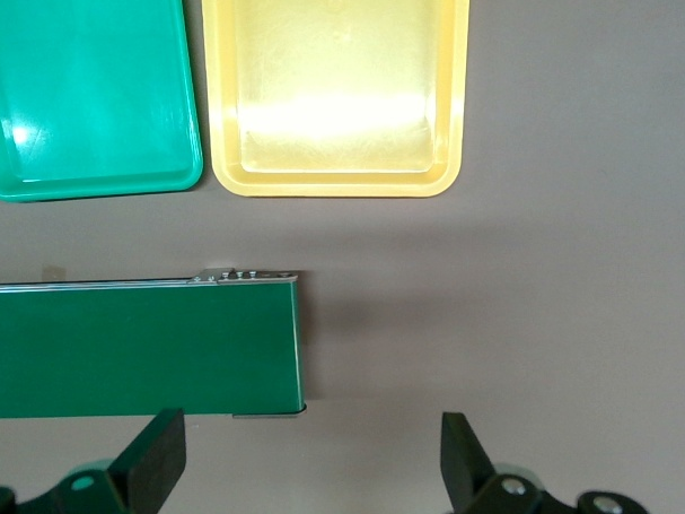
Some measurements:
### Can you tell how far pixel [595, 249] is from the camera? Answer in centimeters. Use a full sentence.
From the lens, pixel [595, 249] is about 49.7 centimeters away.

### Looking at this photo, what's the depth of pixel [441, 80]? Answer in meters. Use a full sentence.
From the lens, pixel [441, 80] is about 0.462 meters away.

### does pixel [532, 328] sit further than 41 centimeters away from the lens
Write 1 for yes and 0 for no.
1

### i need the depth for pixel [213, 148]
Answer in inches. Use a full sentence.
Seen from the camera, pixel [213, 148] lies at a depth of 18.4 inches.

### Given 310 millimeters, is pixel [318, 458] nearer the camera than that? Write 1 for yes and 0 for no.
0

